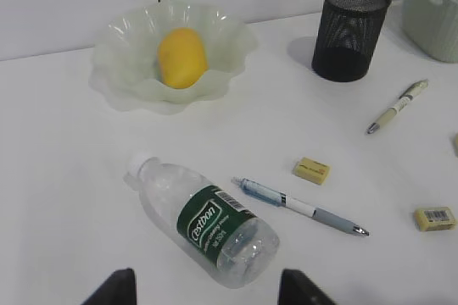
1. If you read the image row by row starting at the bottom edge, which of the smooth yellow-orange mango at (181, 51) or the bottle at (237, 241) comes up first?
The bottle
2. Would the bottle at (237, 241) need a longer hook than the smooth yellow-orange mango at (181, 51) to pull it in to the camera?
No
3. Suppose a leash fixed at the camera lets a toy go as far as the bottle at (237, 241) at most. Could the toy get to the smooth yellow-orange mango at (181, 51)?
No
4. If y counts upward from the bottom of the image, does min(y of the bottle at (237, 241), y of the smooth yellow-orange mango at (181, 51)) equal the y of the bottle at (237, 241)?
Yes
